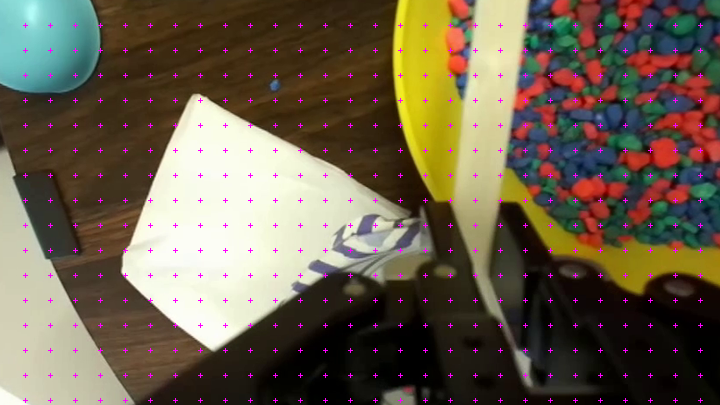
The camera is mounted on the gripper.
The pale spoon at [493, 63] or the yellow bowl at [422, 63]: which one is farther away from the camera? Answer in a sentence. When the pale spoon at [493, 63] and the yellow bowl at [422, 63] are compared by camera distance, the farther is the yellow bowl.
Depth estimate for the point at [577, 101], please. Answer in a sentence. In this image, the depth of the point at [577, 101] is roughly 9.6 inches.
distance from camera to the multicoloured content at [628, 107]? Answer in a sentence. The multicoloured content at [628, 107] is at a depth of 9.2 inches.
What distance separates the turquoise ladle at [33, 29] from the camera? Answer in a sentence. From where the picture was taken, the turquoise ladle at [33, 29] is about 11.2 inches away.
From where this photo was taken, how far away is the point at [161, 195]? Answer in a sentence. The distance from the camera to the point at [161, 195] is 12.1 inches.
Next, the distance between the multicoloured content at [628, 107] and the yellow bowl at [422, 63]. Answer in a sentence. The Euclidean distance from the multicoloured content at [628, 107] to the yellow bowl at [422, 63] measures 3.2 inches.
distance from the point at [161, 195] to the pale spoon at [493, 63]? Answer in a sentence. The distance separating the point at [161, 195] and the pale spoon at [493, 63] is roughly 8.2 inches.
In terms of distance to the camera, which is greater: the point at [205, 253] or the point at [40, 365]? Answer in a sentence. Given the point at [205, 253] and the point at [40, 365], the farther one from the lens is the point at [40, 365].
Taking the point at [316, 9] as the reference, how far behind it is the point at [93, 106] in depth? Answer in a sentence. Along the optical axis, the point at [93, 106] lies beyond the point at [316, 9] by 1.8 inches.
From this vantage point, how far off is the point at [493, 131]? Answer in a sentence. From where the picture was taken, the point at [493, 131] is about 5.9 inches away.
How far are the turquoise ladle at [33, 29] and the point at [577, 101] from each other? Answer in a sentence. distance from the turquoise ladle at [33, 29] to the point at [577, 101] is roughly 9.4 inches
